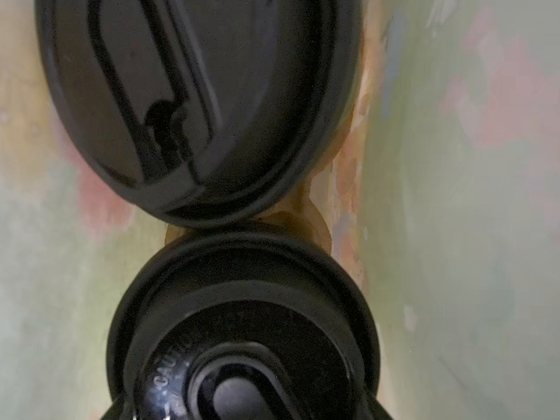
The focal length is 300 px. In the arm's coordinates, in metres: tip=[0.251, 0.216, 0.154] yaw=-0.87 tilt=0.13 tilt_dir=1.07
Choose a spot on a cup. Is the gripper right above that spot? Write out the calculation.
Cup: at (244, 331)
Going straight down, the gripper lands at: (240, 396)
Error right in the picture ≈ 0.002 m
Error up in the picture ≈ 0.027 m
Picture right, in the arm's axes = (cos(yaw), sin(yaw)) = (cos(-0.87), sin(-0.87)) = (0.645, -0.764)
Picture up, in the arm's axes = (-sin(yaw), cos(yaw)) = (0.764, 0.645)
Move = error right · picture right + error up · picture up = 0.002 · (0.645, -0.764) + 0.027 · (0.764, 0.645) = (0.022, 0.016) m
Goal = tip + move = (0.251, 0.216) + (0.022, 0.016) = (0.273, 0.232) m
Length of the move = √(0.022² + 0.016²) = 0.027 m
Lined up (within 0.02 m)? 0.027 ≥ 0.02, so no
